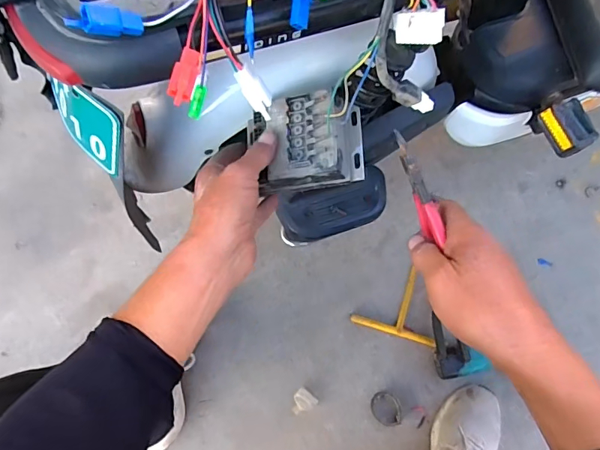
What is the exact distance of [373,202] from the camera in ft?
1.960

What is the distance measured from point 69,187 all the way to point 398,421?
720 mm

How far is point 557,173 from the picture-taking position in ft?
2.785

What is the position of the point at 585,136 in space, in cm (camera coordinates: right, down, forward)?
(30.9, -9.6, 47.5)

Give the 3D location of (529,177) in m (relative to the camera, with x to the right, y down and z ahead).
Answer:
(0.437, -0.091, 0.833)

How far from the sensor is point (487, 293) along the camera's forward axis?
0.278 meters

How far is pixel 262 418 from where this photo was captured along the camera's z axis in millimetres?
747

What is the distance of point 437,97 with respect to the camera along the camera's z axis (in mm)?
554

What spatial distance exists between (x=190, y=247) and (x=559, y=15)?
49.2 centimetres

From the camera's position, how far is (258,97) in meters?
0.294

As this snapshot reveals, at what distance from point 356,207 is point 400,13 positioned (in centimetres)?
31.4

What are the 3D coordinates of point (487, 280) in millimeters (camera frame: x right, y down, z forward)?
(120, 36, 282)

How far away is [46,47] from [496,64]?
1.492 feet

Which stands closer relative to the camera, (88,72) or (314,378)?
(88,72)

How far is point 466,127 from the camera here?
58.9 centimetres

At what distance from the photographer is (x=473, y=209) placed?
84.0 cm

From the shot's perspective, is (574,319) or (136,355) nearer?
(136,355)

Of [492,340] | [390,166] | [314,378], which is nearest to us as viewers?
[492,340]

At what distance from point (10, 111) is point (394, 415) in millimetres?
949

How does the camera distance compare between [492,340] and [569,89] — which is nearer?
[492,340]

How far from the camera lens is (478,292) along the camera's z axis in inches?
11.04

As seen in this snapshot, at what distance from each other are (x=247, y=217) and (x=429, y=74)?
353 millimetres

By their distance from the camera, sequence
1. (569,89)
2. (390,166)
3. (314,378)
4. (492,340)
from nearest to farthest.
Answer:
(492,340)
(569,89)
(314,378)
(390,166)
